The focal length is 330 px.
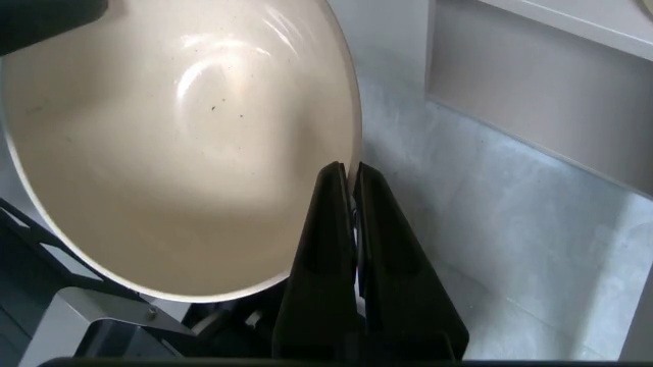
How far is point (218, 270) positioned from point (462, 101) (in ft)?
1.623

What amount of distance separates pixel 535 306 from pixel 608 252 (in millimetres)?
151

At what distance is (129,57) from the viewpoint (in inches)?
6.95

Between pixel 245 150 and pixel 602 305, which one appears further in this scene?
pixel 602 305

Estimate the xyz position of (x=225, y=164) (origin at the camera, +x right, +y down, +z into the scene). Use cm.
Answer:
(-5.7, -1.1, 19.1)

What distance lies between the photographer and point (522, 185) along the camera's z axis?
61.4cm

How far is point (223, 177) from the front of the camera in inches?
7.49

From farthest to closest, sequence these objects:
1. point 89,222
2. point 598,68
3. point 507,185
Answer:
point 507,185, point 598,68, point 89,222

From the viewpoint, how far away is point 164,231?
173 mm

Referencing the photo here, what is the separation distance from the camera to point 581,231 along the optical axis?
0.579 metres

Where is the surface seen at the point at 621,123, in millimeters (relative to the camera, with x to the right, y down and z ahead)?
(414, -83, 463)

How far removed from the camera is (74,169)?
0.166m

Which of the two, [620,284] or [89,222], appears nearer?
[89,222]

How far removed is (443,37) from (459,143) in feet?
0.676

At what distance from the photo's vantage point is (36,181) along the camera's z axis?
15.1cm

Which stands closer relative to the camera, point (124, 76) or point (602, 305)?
point (124, 76)

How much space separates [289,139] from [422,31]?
0.241 meters

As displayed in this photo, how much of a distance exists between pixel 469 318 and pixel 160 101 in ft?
2.114

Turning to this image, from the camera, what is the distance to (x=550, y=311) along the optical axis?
58.7cm

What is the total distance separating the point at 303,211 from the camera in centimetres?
16.2

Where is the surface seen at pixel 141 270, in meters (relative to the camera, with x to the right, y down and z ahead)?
(-0.084, 0.040, 0.152)

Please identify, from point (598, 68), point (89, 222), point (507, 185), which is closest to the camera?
point (89, 222)
